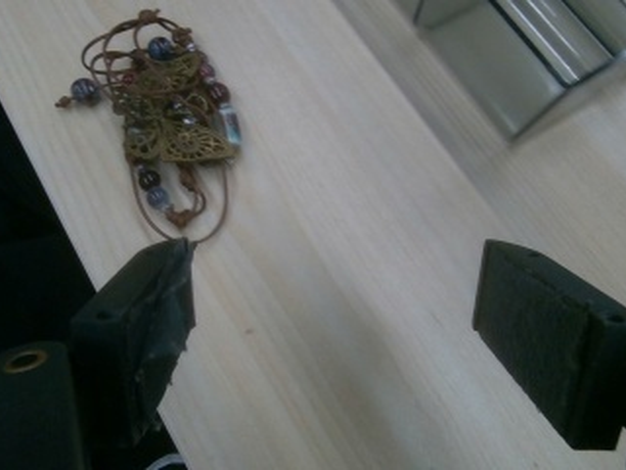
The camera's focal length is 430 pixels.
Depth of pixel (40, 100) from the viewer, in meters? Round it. 0.16 meters
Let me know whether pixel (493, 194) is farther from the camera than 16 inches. no
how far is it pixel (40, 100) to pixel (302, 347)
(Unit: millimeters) 139 millimeters
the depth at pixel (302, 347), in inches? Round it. 6 inches
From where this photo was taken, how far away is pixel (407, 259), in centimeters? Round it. 15 centimeters
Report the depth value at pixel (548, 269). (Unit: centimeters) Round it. 8 centimeters
